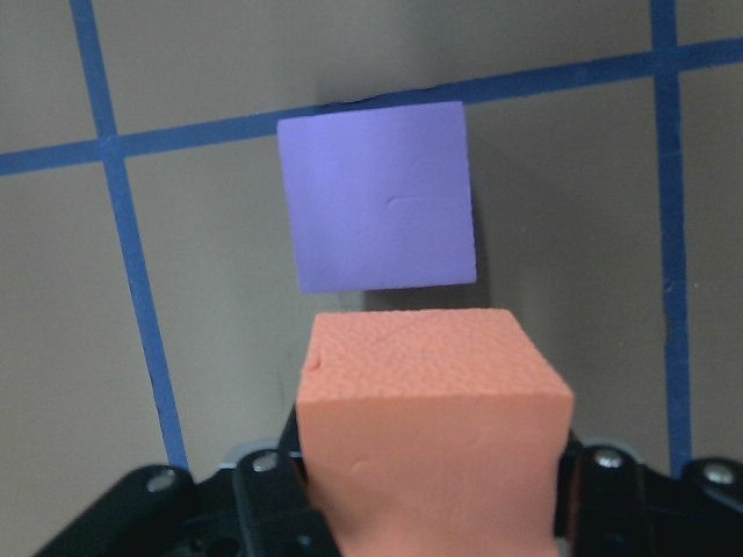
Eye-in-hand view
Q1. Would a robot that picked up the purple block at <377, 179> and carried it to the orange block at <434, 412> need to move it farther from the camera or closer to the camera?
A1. Closer.

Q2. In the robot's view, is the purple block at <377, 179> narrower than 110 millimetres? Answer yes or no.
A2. Yes.

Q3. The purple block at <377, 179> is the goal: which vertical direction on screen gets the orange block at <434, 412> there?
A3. Up.

